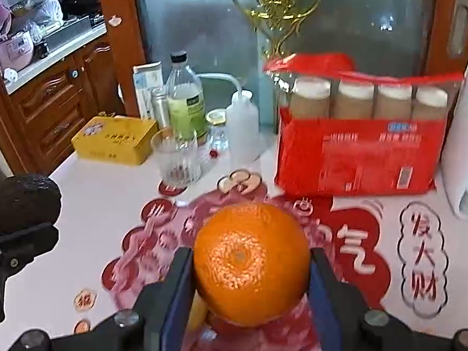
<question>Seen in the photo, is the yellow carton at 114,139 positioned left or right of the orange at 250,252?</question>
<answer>Left</answer>
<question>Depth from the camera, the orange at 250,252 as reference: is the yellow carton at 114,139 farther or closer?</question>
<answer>Farther</answer>
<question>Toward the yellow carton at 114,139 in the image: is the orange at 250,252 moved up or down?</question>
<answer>Up</answer>
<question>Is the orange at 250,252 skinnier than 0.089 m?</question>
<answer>Yes</answer>
